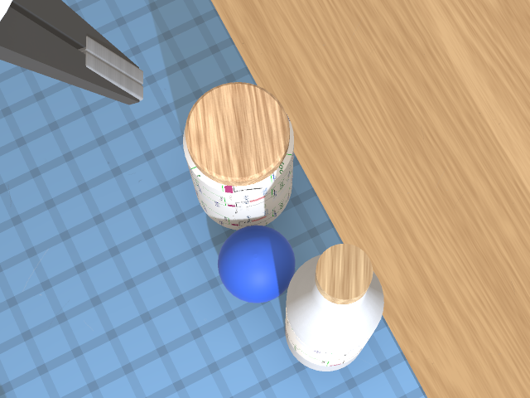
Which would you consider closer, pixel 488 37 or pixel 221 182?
pixel 221 182

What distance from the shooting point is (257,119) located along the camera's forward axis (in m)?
0.67

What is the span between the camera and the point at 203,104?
670 millimetres

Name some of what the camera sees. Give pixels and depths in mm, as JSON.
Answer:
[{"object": "ball", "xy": [256, 264], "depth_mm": 719}]

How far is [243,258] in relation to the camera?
2.365 ft

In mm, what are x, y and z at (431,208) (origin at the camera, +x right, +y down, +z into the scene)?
(274, 16, 1692)

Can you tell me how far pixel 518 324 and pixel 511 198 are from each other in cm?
20.9

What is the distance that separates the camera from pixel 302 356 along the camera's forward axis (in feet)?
2.35

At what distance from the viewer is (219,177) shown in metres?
0.66

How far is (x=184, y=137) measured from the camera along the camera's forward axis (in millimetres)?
685

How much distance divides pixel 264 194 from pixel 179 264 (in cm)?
11.9

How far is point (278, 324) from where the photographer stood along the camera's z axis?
764 millimetres

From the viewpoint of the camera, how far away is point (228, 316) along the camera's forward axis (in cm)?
76.6

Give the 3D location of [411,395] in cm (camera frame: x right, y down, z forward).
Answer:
(10.8, 14.3, 74.9)

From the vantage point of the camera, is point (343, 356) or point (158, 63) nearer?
point (343, 356)

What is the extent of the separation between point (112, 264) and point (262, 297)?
0.412ft

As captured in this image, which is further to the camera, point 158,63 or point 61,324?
point 158,63

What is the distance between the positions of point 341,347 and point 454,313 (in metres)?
1.06
